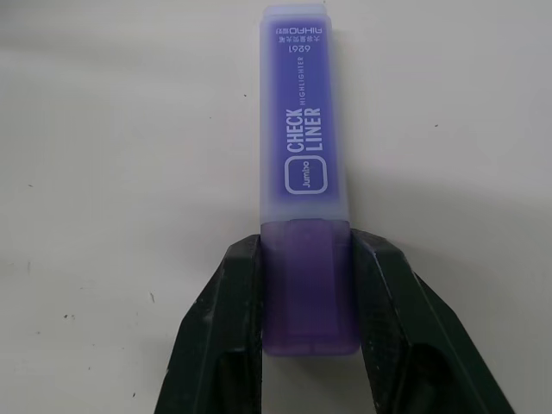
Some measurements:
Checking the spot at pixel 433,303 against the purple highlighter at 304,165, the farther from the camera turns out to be the purple highlighter at 304,165.
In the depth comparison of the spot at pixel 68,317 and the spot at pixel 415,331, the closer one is the spot at pixel 415,331.
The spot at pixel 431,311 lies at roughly 0.06 m from the camera.
